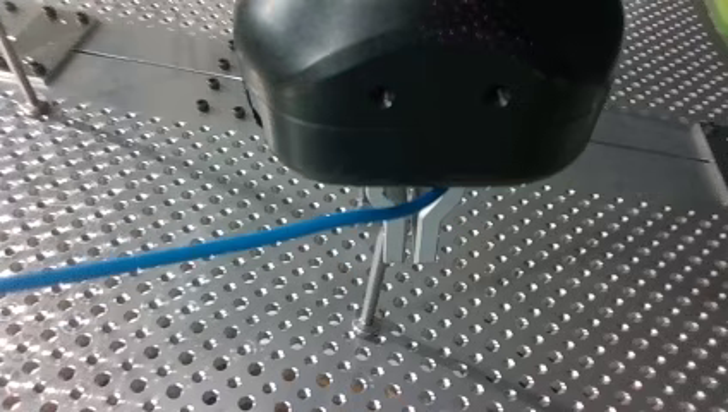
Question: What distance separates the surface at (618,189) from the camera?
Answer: 43.6 centimeters from the camera.

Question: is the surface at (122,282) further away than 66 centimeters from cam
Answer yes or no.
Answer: no

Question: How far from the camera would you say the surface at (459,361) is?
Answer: Around 32.1 centimeters.

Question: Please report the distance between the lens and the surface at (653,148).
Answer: 47.6 centimeters, roughly.

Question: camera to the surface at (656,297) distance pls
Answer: 37.2 centimeters from the camera.

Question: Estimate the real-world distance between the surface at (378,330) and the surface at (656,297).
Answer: Straight line: 20.3 centimeters.

